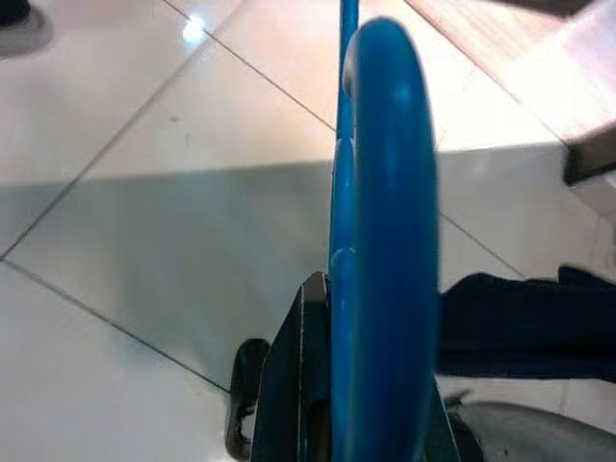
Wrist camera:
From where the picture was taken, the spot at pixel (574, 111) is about 101.6 cm away.
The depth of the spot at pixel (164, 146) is 66.7 cm.
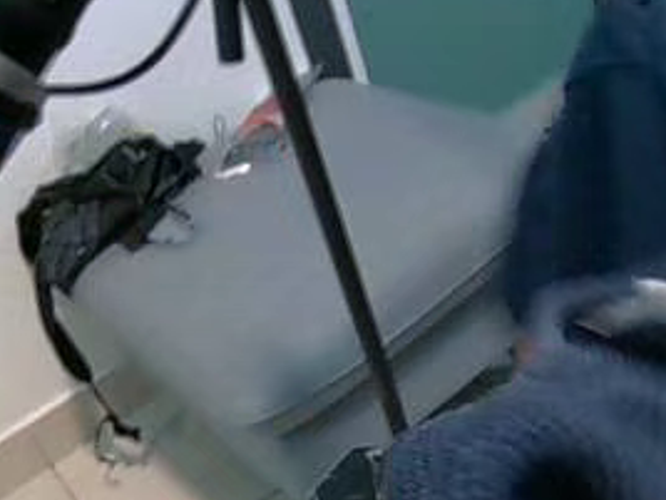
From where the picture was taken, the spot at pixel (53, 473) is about 139.7 cm away.
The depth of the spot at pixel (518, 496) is 8.1 cm.
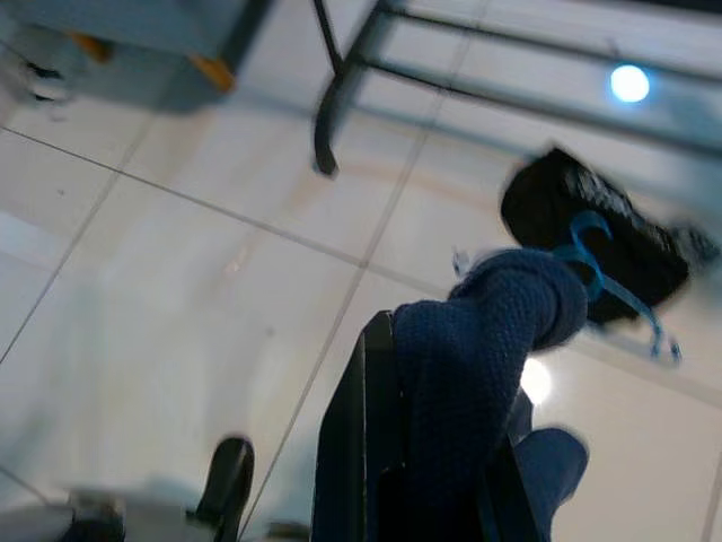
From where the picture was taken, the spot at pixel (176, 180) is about 88.4 cm away.
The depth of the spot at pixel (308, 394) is 71.3 cm.
